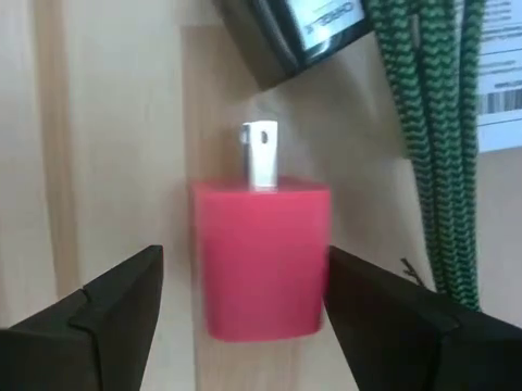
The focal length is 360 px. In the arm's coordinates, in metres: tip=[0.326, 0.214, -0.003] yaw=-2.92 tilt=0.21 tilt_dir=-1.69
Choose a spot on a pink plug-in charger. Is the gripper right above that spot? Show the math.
Pink plug-in charger: pixel (261, 261)
Where the gripper would land: (243, 257)
Gap right in the picture ≈ 0.001 m
Gap up in the picture ≈ 0.007 m
Picture right, in the arm's axes = (cos(yaw), sin(yaw)) = (cos(-2.92), sin(-2.92)) = (-0.976, -0.220)
Picture up, in the arm's axes = (-sin(yaw), cos(yaw)) = (0.220, -0.976)
Move = gap right × picture right + gap up × picture up = 0.001 × (-0.976, -0.220) + 0.007 × (0.220, -0.976) = (0.001, -0.007) m
Target = tip + move = (0.326, 0.214) + (0.001, -0.007) = (0.327, 0.207) m
Distance to move = √(0.001² + (-0.007)²) = 0.007 m
Lined up (within 0.02 m)? 0.007 < 0.02, so yes
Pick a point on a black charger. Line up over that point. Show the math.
Black charger: pixel (296, 32)
Where the gripper would land: (243, 257)
Gap right in the picture ≈ 0.007 m
Gap up in the picture ≈ 0.060 m
Picture right, in the arm's axes = (cos(yaw), sin(yaw)) = (cos(-2.92), sin(-2.92)) = (-0.976, -0.220)
Picture up, in the arm's axes = (-sin(yaw), cos(yaw)) = (0.220, -0.976)
Move = gap right × picture right + gap up × picture up = 0.007 × (-0.976, -0.220) + 0.060 × (0.220, -0.976) = (0.006, -0.060) m
Target = tip + move = (0.326, 0.214) + (0.006, -0.060) = (0.332, 0.154) m
Distance to move = √(0.006² + (-0.060)²) = 0.060 m
Lined up already (within 0.02 m)? 0.060 ≥ 0.02, so no
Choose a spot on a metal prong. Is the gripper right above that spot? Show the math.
Metal prong: pixel (259, 155)
Where the gripper would land: (243, 257)
Gap right in the picture ≈ 0.002 m
Gap up in the picture ≈ 0.032 m
Picture right, in the arm's axes = (cos(yaw), sin(yaw)) = (cos(-2.92), sin(-2.92)) = (-0.976, -0.220)
Picture up, in the arm's axes = (-sin(yaw), cos(yaw)) = (0.220, -0.976)
Move = gap right × picture right + gap up × picture up = 0.002 × (-0.976, -0.220) + 0.032 × (0.220, -0.976) = (0.005, -0.032) m
Target = tip + move = (0.326, 0.214) + (0.005, -0.032) = (0.331, 0.182) m
Distance to move = √(0.005² + (-0.032)²) = 0.032 m
Lined up (within 0.02 m)? 0.032 ≥ 0.02, so no
